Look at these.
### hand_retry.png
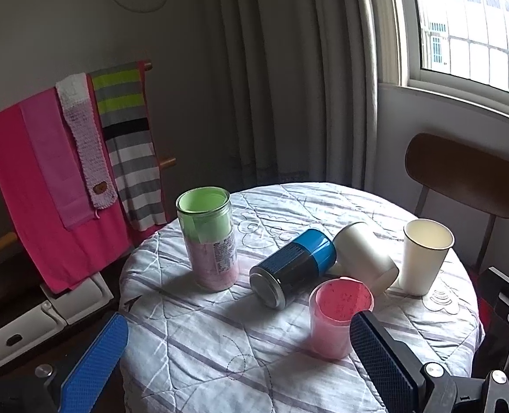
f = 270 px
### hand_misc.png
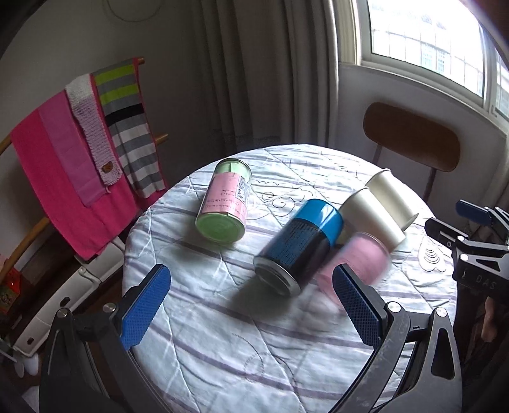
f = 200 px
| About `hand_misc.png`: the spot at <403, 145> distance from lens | 551 millimetres. |
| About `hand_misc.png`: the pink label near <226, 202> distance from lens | 247 millimetres. |
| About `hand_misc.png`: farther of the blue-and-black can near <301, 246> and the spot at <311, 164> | The spot at <311, 164>. |
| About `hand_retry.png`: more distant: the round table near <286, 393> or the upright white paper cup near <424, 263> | The upright white paper cup. |
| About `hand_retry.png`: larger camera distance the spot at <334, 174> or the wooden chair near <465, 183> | The spot at <334, 174>. |
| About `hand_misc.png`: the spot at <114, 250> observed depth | 878 millimetres. |
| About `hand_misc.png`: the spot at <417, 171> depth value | 601 millimetres. |
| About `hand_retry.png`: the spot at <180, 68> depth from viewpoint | 1300 millimetres. |
